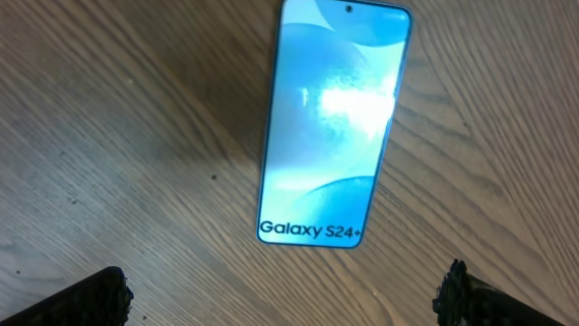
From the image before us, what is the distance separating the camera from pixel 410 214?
0.784ft

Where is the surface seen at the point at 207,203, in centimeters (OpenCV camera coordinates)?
(-5.5, 2.7, 22.2)

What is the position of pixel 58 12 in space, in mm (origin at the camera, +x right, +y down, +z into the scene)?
(-124, -80, 176)

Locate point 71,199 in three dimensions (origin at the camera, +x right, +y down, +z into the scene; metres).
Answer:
(-0.142, 0.024, 0.213)

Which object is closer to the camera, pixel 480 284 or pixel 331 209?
pixel 480 284

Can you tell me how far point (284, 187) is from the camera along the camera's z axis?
214 millimetres

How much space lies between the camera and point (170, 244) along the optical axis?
231mm

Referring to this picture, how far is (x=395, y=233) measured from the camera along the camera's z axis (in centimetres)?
24.3

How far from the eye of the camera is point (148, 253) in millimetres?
232

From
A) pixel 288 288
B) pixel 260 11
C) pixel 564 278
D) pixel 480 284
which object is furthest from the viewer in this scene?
pixel 564 278

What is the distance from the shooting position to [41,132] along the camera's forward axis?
197 millimetres

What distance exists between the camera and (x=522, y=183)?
0.783 feet

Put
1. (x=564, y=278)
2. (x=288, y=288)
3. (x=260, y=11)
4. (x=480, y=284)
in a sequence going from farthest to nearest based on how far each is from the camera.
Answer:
(x=564, y=278), (x=288, y=288), (x=260, y=11), (x=480, y=284)

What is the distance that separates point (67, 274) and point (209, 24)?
0.200 meters

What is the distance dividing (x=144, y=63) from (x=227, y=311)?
188mm

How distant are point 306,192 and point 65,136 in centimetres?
15.2

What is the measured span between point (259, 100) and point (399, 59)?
8.5 centimetres

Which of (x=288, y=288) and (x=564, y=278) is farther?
(x=564, y=278)

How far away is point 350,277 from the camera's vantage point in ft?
0.834

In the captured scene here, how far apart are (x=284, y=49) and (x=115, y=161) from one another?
0.126 m

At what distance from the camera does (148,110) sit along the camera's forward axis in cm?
19.8

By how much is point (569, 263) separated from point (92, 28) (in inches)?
15.14

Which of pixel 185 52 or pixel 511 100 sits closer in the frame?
pixel 185 52
